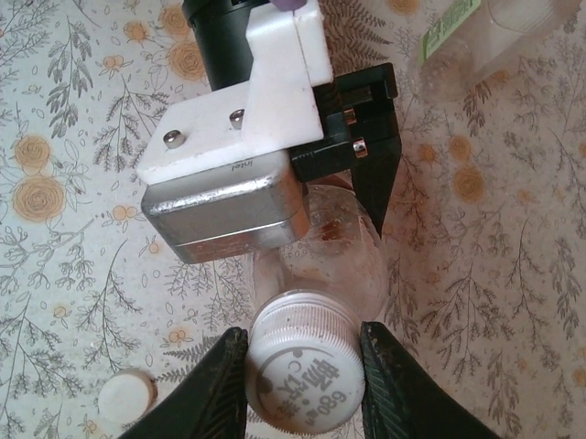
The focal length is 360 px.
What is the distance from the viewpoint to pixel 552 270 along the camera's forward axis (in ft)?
1.249

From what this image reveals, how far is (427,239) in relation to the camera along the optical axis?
358 mm

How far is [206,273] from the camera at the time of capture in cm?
31.5

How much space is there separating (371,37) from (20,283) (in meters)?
0.399

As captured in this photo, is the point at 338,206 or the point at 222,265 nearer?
the point at 338,206

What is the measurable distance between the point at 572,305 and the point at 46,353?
1.672ft

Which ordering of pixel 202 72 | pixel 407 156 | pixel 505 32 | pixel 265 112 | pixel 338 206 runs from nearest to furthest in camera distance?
pixel 265 112
pixel 338 206
pixel 505 32
pixel 202 72
pixel 407 156

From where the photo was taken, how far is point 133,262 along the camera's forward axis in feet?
1.000

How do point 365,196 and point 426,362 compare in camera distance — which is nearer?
point 365,196

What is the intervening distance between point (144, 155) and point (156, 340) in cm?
24.6

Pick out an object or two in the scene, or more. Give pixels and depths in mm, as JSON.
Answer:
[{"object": "white bottle cap", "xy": [305, 371], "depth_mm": 86}, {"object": "pale greenish label", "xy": [449, 27], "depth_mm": 295}]

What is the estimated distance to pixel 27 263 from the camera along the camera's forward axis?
29.0 cm

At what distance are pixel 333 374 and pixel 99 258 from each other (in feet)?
0.908

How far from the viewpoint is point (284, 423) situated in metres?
0.091

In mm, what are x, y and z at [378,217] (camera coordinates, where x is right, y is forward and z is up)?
(37, 158, 3)

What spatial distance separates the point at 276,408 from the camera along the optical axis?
0.090 metres

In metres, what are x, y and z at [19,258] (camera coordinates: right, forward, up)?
(-0.225, 0.289, -0.029)

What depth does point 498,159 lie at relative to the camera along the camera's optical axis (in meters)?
0.384
